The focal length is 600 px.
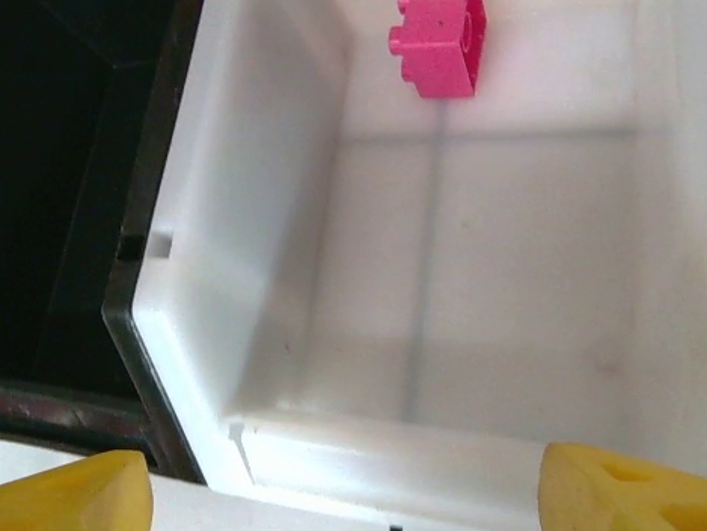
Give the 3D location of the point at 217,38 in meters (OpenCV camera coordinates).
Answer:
(-0.035, -0.058, 0.151)

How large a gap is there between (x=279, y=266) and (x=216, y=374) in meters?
0.043

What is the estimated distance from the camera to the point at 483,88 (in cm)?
20.7

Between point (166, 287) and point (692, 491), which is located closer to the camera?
point (692, 491)

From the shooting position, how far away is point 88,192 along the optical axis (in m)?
0.254

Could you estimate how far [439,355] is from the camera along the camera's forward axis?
18.6 cm

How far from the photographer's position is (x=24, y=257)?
23.1 cm

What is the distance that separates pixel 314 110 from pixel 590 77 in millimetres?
91

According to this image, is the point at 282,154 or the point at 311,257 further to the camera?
the point at 311,257

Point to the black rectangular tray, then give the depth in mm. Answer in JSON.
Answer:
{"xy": [27, 163], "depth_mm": 231}

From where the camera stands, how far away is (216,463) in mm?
158

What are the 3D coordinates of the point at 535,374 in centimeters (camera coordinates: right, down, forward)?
(5.3, 3.2, 17.5)

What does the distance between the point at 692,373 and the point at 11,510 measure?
0.102 m

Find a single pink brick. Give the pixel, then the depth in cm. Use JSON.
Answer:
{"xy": [442, 29], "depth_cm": 18.2}

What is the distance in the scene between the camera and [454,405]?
180 millimetres

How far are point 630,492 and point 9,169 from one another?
233mm

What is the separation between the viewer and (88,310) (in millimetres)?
237

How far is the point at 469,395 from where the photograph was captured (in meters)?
0.179

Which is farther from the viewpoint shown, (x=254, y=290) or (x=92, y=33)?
(x=92, y=33)
